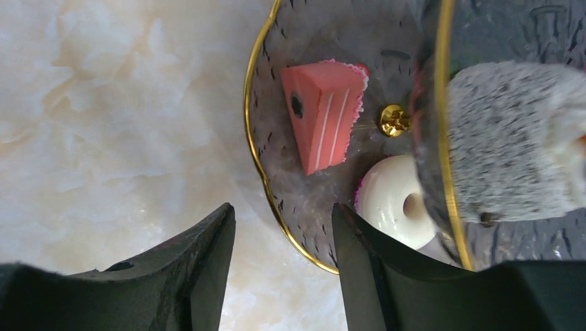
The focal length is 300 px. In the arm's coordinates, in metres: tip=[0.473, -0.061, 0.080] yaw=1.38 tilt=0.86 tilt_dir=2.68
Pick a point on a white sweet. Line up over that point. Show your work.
White sweet: pixel (389, 203)
Spot straight below the gripper: (261, 193)
Offset right in the image ~ 0.078 m
Offset up in the image ~ -0.005 m
Image right, in the arm's axes = (cos(yaw), sin(yaw)) = (cos(1.38), sin(1.38)) = (0.190, 0.982)
Image up, in the arm's axes = (-sin(yaw), cos(yaw)) = (-0.982, 0.190)
Move = offset right * image right + offset up * image up = 0.078 * (0.190, 0.982) + (-0.005) * (-0.982, 0.190) = (0.020, 0.076) m
New position = tip + move = (0.473, -0.061) + (0.020, 0.076) = (0.493, 0.015) m
Distance to move = sqrt(0.020**2 + 0.076**2) = 0.079 m
Already lined up (within 0.02 m)? 0.079 >= 0.02, so no
